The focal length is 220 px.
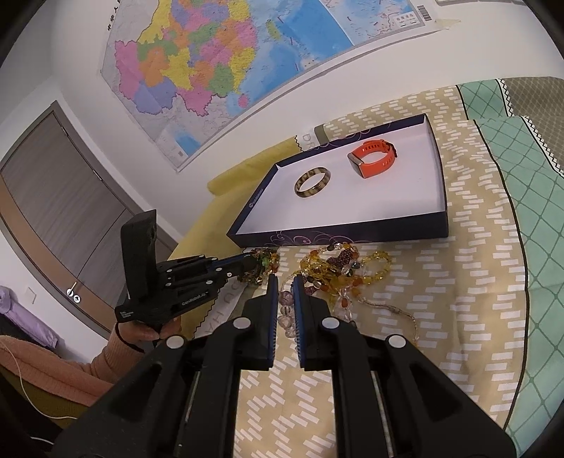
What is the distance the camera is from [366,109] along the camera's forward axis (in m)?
0.326

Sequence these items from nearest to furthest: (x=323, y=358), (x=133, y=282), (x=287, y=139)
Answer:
(x=323, y=358), (x=133, y=282), (x=287, y=139)

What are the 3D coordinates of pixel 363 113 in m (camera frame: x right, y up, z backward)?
(0.142, 0.201, -0.330)

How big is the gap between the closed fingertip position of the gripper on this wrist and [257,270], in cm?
14.6

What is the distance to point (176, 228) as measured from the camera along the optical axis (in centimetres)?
143.7

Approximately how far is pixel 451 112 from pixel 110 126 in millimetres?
1329

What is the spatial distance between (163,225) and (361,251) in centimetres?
155.1

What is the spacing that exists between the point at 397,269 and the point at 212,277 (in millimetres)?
180

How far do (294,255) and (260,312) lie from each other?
0.172 meters

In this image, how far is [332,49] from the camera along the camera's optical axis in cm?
27.3

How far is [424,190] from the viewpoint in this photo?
190mm

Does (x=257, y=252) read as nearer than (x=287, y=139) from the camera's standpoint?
Yes

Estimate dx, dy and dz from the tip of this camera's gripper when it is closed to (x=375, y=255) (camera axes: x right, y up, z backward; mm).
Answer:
(82, 10, -55)

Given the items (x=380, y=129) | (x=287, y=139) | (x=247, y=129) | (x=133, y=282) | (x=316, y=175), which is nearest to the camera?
(x=133, y=282)

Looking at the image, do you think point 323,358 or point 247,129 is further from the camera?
point 247,129

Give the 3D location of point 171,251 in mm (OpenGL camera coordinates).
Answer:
(-843, -184, -1458)

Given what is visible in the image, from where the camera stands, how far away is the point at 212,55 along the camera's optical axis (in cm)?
35.3

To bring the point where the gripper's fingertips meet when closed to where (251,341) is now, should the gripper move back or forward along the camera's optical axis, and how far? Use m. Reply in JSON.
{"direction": "back", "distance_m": 0.060}

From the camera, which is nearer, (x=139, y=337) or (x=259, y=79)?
(x=139, y=337)

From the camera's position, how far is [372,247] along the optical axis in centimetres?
19.4

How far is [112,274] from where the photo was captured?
3.691 feet

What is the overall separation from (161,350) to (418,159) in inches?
11.56

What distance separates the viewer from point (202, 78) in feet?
1.364

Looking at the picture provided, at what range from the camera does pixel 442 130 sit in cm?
22.0

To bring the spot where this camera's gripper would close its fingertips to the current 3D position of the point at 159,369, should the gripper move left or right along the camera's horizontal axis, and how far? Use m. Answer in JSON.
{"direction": "left", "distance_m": 0.040}

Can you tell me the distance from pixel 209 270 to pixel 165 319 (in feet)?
0.266

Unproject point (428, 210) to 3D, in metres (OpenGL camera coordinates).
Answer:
(0.138, 0.015, -0.173)
